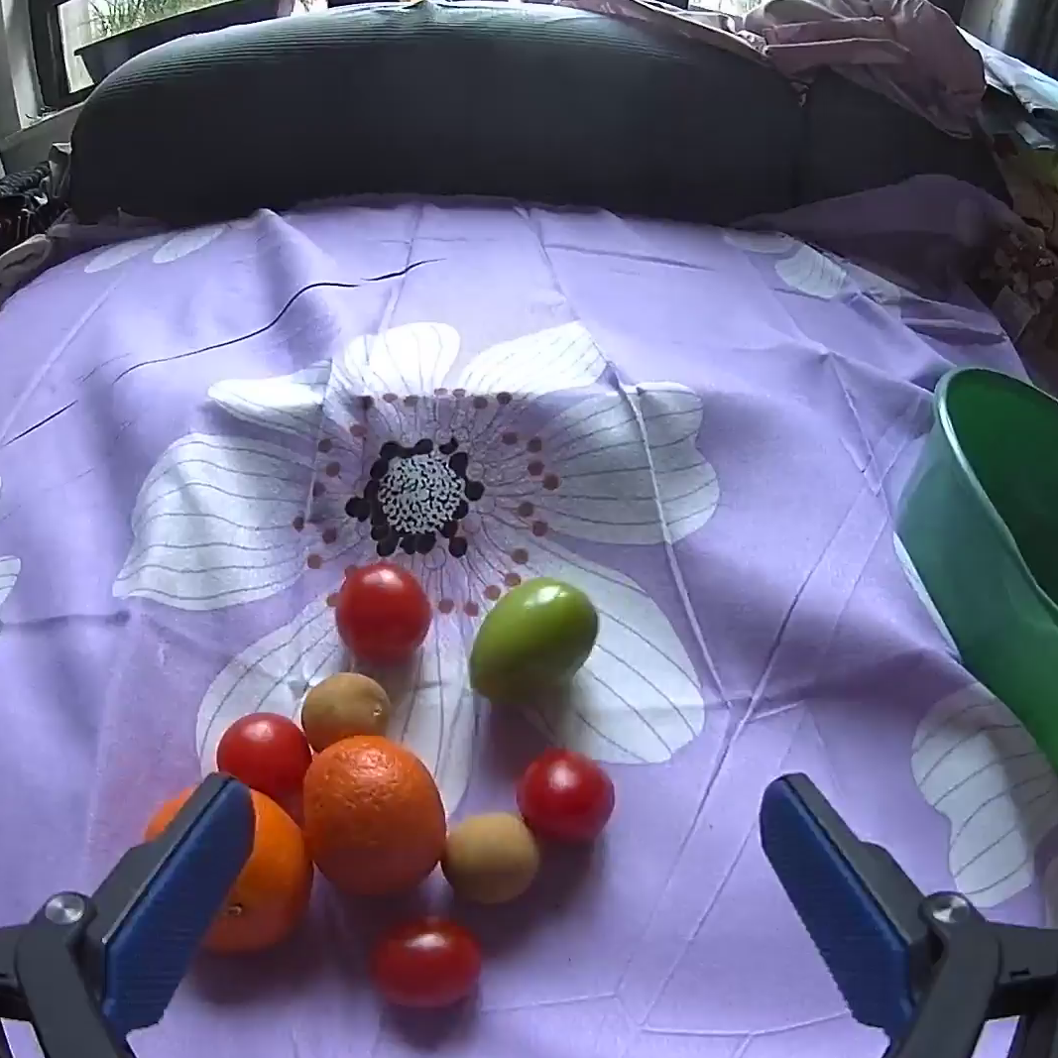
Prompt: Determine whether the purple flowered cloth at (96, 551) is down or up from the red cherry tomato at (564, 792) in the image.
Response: up

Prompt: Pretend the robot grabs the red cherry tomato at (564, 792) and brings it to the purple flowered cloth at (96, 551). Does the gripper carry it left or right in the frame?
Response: left

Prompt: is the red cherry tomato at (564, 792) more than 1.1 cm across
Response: yep

